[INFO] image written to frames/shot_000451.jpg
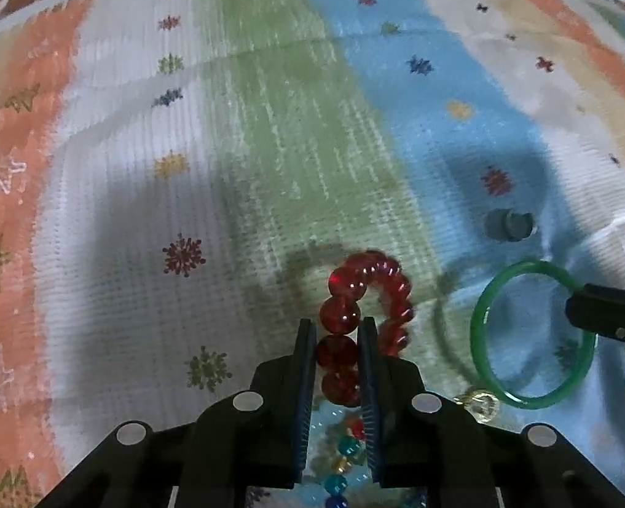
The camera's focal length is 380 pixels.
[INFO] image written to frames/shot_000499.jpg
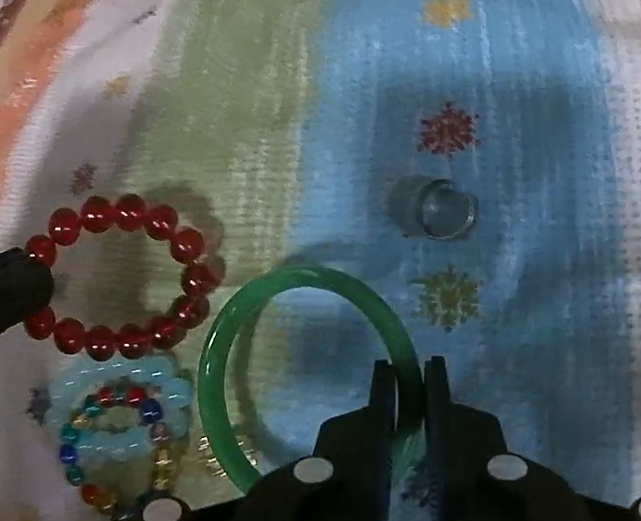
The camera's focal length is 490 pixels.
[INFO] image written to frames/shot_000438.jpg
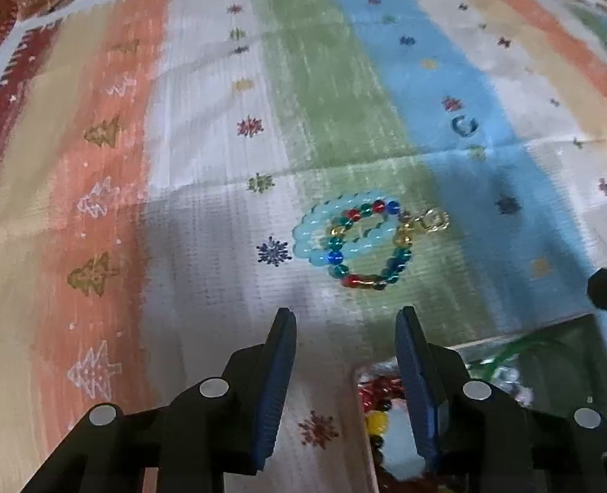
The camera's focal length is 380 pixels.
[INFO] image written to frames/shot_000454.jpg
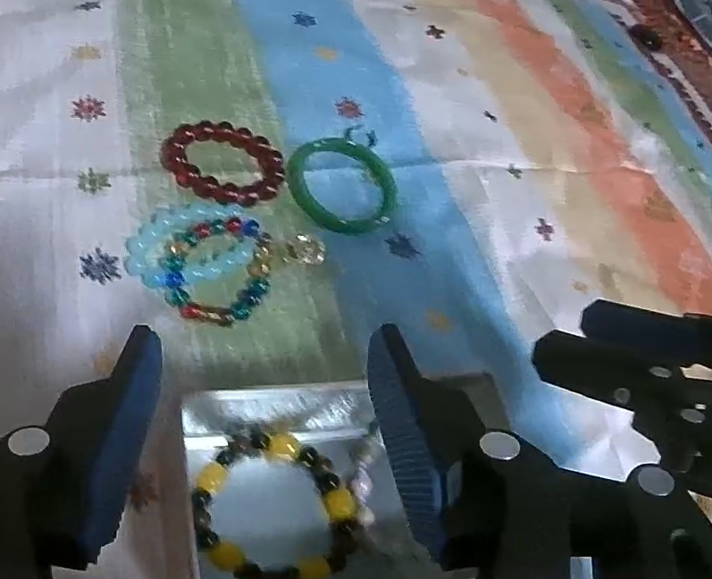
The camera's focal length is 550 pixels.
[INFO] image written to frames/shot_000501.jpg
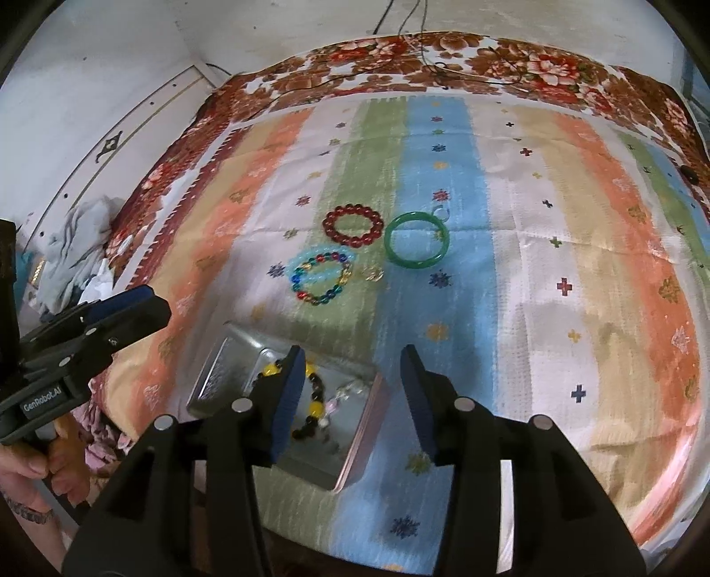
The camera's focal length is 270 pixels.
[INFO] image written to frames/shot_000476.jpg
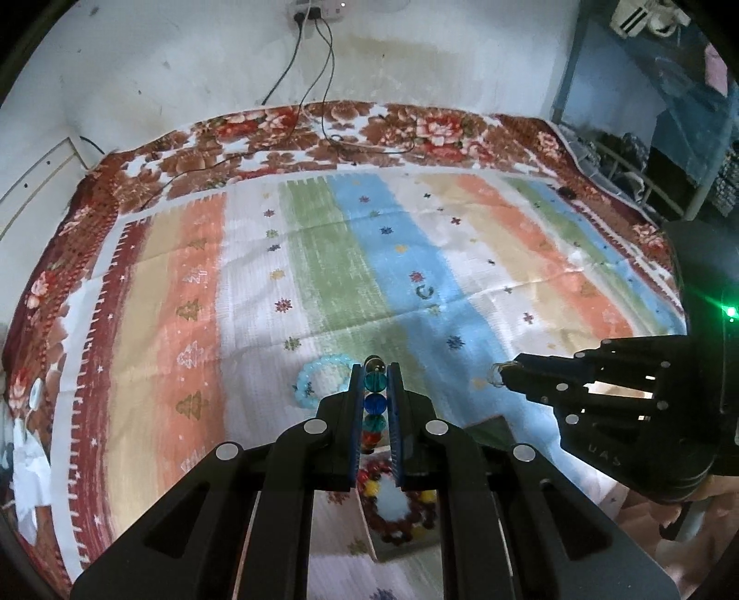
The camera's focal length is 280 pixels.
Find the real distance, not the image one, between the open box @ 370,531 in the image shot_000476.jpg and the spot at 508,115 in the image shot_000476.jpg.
139.3 centimeters.

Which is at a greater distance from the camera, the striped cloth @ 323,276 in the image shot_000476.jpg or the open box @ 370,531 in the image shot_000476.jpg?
The striped cloth.

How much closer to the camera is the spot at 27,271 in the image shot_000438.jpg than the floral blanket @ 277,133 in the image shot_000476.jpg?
48.4 centimeters.

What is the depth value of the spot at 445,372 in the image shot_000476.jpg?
32.0 centimeters.

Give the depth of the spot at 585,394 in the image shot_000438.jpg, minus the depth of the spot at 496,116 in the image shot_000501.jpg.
-24.4 centimeters.

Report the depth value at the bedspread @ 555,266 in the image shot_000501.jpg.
23.7 centimeters.

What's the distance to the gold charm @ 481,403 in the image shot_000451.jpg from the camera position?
16.7 centimeters.

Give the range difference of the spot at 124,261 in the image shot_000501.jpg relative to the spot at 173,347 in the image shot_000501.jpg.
14.2 centimeters.

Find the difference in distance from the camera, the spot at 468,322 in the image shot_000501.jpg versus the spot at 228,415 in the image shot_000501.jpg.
16.5 centimeters.

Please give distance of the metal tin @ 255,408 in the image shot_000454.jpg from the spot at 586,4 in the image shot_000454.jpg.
92.7 centimeters.

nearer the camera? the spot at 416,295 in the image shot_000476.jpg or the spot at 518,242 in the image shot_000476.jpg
The spot at 416,295 in the image shot_000476.jpg.

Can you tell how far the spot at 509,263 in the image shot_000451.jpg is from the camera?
19.9 centimeters.

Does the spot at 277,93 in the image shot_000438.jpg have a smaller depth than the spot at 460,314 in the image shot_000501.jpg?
No.

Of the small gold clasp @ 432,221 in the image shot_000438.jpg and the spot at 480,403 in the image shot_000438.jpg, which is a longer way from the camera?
The small gold clasp @ 432,221 in the image shot_000438.jpg.

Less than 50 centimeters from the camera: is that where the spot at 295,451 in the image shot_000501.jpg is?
Yes.

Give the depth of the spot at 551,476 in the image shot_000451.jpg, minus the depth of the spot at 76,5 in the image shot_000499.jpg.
-28.5 centimeters.

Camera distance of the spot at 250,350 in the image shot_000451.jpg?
17.2 centimeters.

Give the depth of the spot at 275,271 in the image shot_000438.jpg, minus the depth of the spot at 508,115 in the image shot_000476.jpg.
-68.4 centimeters.

